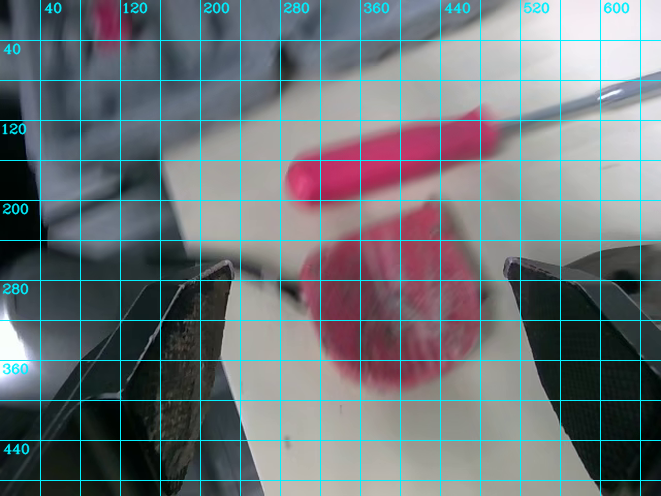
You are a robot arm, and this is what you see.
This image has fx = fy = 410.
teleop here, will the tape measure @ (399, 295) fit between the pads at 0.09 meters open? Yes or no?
yes
